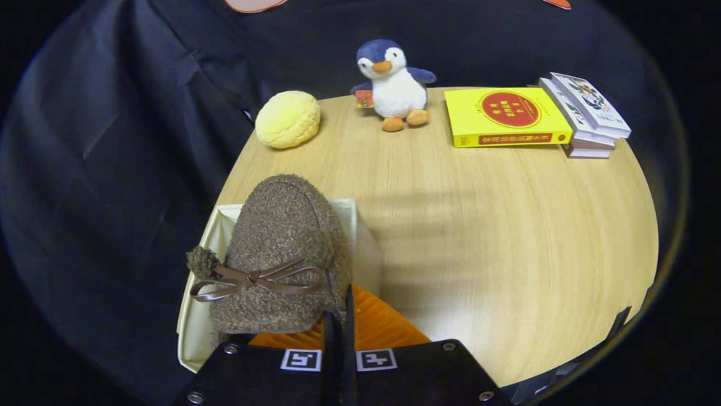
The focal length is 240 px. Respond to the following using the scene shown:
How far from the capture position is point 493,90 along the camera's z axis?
0.44 m

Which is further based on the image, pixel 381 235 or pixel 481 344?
pixel 381 235

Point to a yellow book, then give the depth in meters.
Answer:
(506, 117), 0.387 meters

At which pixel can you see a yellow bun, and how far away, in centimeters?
(288, 119), 48.0 centimeters

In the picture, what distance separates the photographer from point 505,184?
0.37 m

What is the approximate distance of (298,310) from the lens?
0.333 feet

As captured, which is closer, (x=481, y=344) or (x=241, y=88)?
(x=481, y=344)

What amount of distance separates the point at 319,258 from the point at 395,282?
24.9 cm

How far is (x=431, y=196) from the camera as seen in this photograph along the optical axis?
399 mm

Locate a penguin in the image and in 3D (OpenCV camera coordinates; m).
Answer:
[393, 85], at (0.073, -0.275, 0.434)

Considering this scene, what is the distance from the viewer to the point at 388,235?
0.38 m

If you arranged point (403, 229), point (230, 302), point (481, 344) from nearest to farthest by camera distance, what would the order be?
point (230, 302) < point (481, 344) < point (403, 229)

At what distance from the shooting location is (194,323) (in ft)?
0.67

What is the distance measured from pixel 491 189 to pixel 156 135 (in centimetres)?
103.6

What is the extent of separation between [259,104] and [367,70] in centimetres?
67.9

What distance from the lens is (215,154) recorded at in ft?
2.84

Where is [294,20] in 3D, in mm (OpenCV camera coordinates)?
(-178, -615, 477)

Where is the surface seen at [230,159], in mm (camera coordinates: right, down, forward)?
(-598, -229, 967)

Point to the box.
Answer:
(197, 326)

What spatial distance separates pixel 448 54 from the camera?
1.656ft

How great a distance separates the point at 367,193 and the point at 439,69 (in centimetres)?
49.6
